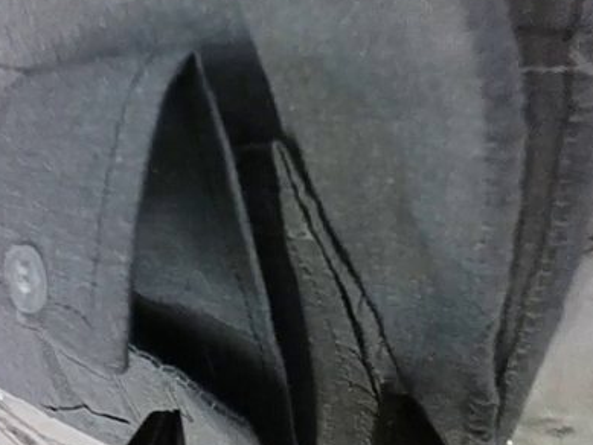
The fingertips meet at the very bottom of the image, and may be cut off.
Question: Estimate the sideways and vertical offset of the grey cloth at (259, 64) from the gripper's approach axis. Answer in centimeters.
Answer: 0.1 centimeters to the left, 6.6 centimeters up

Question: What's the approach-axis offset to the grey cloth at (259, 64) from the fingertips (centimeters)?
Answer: 2.1 centimeters

